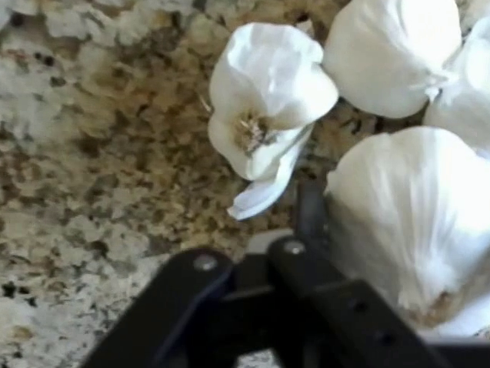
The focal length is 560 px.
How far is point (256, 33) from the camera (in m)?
0.19
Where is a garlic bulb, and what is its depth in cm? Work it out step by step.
Pixel: (394, 38)
Edges: (347, 4), (442, 84)
Apparent size = sqrt((442 - 347)**2 + (84 - 4)**2) = 124 px
Real size ~ 4.1 cm
Depth = focal length * real size / apparent size = 560 * 4.1 / 124 = 18.5 cm
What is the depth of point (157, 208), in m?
0.23
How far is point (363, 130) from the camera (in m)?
0.23
